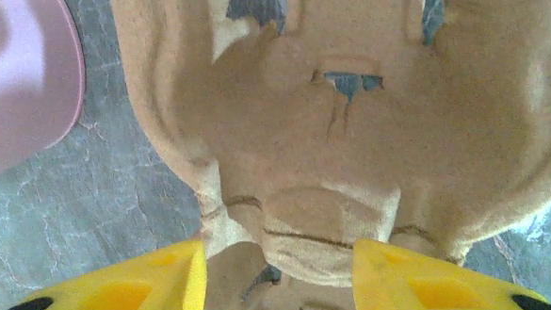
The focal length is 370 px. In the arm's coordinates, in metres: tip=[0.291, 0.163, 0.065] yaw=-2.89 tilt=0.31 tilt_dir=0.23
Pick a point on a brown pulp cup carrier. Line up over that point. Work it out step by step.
Brown pulp cup carrier: pixel (348, 84)
Spot straight below the gripper: (279, 254)
Gap right in the picture ≈ 0.009 m
Gap up in the picture ≈ 0.031 m
Picture right, in the arm's axes = (cos(yaw), sin(yaw)) = (cos(-2.89), sin(-2.89)) = (-0.969, -0.249)
Picture up, in the arm's axes = (-sin(yaw), cos(yaw)) = (0.249, -0.969)
Move = gap right * picture right + gap up * picture up = 0.009 * (-0.969, -0.249) + 0.031 * (0.249, -0.969) = (-0.001, -0.032) m
Goal = tip + move = (0.291, 0.163) + (-0.001, -0.032) = (0.290, 0.131) m
Length of the move = sqrt((-0.001)^2 + (-0.032)^2) = 0.032 m
Lined up before moving (within 0.02 m)? 0.032 >= 0.02, so no
